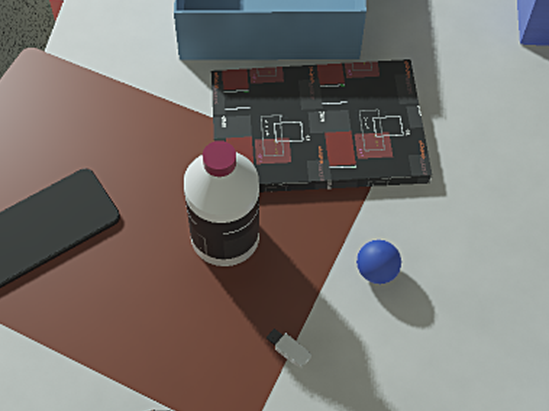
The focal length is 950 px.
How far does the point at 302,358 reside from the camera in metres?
0.90

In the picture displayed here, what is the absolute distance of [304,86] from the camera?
3.431 ft

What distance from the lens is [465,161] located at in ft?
3.34

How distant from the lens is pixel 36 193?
0.98m

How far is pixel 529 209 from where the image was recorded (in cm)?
99.0

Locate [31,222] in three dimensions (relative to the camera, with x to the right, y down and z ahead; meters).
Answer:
(-0.250, 0.017, 0.966)

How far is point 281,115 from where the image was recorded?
3.367 ft

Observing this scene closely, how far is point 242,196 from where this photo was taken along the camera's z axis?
2.827 feet

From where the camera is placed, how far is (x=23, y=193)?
0.99m

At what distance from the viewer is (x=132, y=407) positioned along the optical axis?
0.88 meters

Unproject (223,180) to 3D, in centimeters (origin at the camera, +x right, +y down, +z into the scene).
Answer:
(-4.5, -2.3, 84.8)
